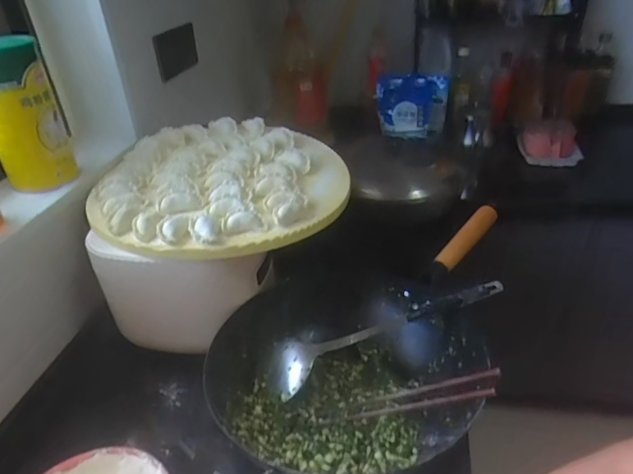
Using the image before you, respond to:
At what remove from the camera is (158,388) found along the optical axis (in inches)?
27.91

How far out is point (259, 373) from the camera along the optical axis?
2.207 feet

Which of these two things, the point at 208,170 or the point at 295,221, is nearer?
the point at 295,221

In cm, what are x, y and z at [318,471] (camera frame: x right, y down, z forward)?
(0.3, 25.3, 52.5)

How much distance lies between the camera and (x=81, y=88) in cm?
88.2

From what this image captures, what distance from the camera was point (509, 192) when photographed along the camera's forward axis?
3.805 ft

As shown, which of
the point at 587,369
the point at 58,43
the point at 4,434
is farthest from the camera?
the point at 587,369

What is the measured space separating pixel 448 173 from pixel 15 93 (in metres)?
0.73

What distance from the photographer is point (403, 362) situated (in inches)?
27.28

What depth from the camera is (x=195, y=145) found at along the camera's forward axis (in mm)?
857

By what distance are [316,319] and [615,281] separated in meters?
0.84

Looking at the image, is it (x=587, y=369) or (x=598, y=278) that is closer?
(x=598, y=278)

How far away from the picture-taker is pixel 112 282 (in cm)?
70.3

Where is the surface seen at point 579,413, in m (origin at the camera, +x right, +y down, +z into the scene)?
(0.748, 0.504, 1.387)

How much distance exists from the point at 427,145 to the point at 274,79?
0.58m

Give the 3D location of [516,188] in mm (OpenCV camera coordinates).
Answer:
(486, -119, 1200)

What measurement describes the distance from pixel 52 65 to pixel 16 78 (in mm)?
212

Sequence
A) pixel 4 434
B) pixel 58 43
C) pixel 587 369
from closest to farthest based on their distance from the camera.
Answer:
pixel 4 434 → pixel 58 43 → pixel 587 369

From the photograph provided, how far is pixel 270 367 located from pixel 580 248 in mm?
839

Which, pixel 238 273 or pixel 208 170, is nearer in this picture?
pixel 238 273

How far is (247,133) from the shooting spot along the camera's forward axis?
2.903ft

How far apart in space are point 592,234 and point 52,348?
109.9 centimetres

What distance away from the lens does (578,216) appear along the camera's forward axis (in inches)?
42.77
